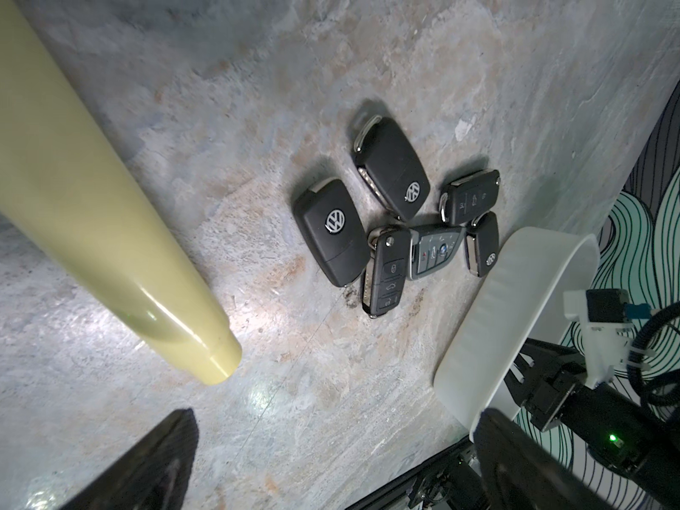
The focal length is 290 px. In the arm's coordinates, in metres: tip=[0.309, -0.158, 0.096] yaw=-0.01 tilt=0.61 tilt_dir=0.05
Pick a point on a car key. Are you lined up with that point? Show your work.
Car key: pixel (390, 239)
Spot straight below the gripper: (244, 298)
Offset right in the picture ≈ 0.096 m
Offset up in the picture ≈ 0.017 m
Picture right, in the arm's axes = (cos(yaw), sin(yaw)) = (cos(-0.01), sin(-0.01)) = (1.000, -0.010)
Picture up, in the arm's axes = (-sin(yaw), cos(yaw)) = (0.010, 1.000)
Move = offset right × picture right + offset up × picture up = 0.096 × (1.000, -0.010) + 0.017 × (0.010, 1.000) = (0.096, 0.016) m
New position = tip + move = (0.309, -0.158) + (0.096, 0.016) = (0.405, -0.142) m
Length of the move = √(0.096² + 0.016²) = 0.097 m
Lined up (within 0.02 m)? 0.097 ≥ 0.02, so no
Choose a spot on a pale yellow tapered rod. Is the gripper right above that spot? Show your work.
Pale yellow tapered rod: pixel (16, 133)
Spot straight below the gripper: (244, 298)
Offset right in the picture ≈ -0.058 m
Offset up in the picture ≈ 0.082 m
Picture right, in the arm's axes = (cos(yaw), sin(yaw)) = (cos(-0.01), sin(-0.01)) = (1.000, -0.010)
Picture up, in the arm's axes = (-sin(yaw), cos(yaw)) = (0.010, 1.000)
Move = offset right × picture right + offset up × picture up = -0.058 × (1.000, -0.010) + 0.082 × (0.010, 1.000) = (-0.057, 0.083) m
New position = tip + move = (0.309, -0.158) + (-0.057, 0.083) = (0.252, -0.075) m
Length of the move = √((-0.057)² + 0.083²) = 0.101 m
Lined up (within 0.02 m)? 0.101 ≥ 0.02, so no
